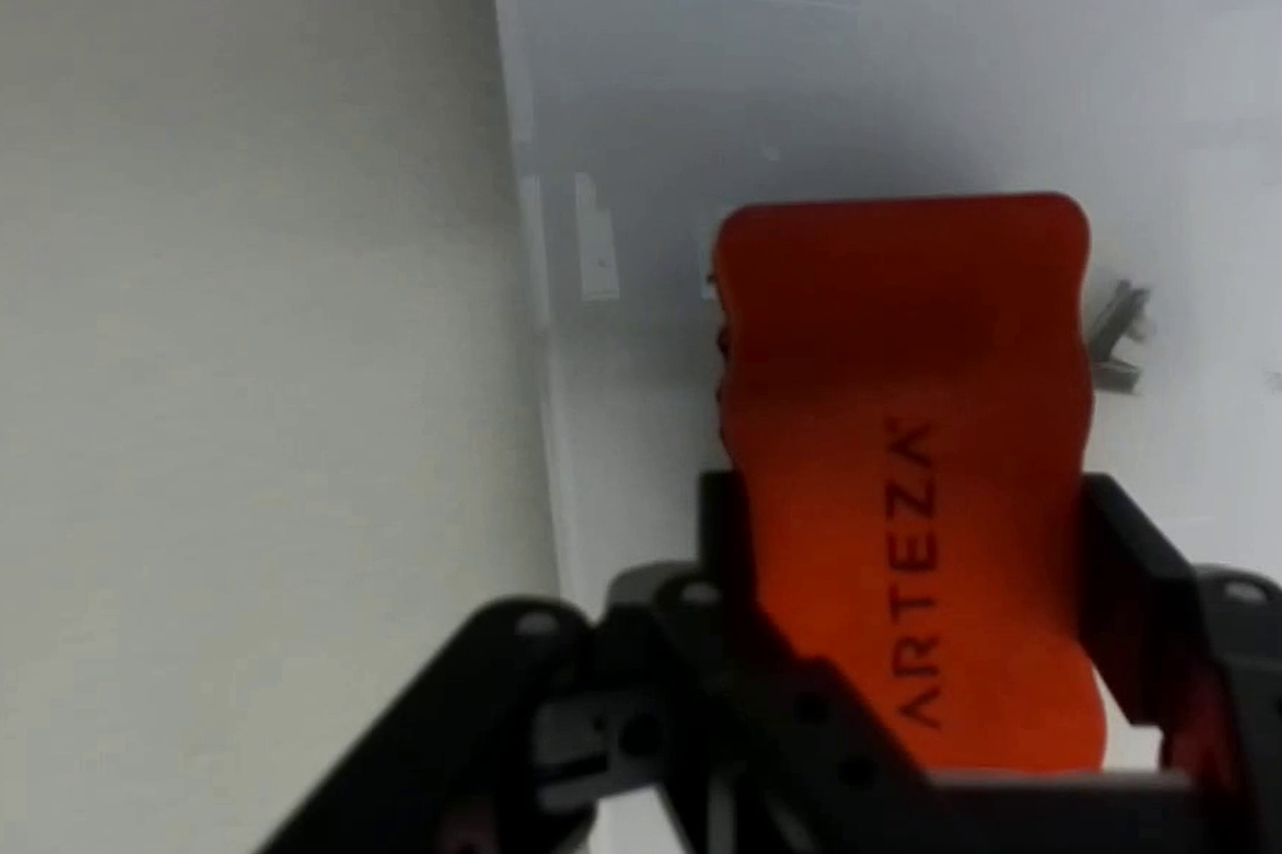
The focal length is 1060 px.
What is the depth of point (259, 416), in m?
0.20
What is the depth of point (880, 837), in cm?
7.9
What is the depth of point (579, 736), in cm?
11.6
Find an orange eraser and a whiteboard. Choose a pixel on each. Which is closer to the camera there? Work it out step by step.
Orange eraser: pixel (909, 329), depth ≈ 15.4 cm
Whiteboard: pixel (1265, 55), depth ≈ 19.0 cm
Depths: 15.4 < 19.0
Answer: orange eraser
